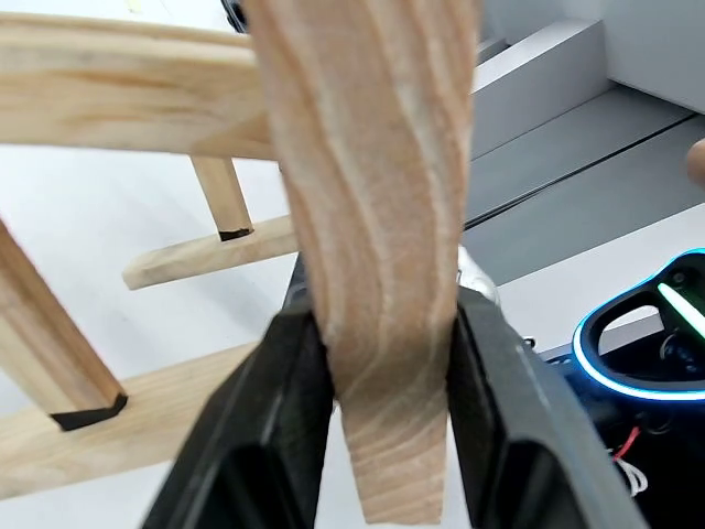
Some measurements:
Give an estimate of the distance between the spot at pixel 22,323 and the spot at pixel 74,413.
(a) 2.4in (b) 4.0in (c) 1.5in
(c) 1.5in
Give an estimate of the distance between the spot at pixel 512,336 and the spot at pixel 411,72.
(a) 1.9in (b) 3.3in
(a) 1.9in
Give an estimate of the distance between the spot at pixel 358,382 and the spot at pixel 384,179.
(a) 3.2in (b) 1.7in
(b) 1.7in
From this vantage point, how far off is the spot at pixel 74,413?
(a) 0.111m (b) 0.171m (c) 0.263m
(a) 0.111m
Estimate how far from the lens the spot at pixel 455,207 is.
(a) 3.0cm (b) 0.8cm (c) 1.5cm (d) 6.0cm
(d) 6.0cm
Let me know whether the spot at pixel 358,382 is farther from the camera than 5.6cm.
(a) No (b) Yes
(b) Yes
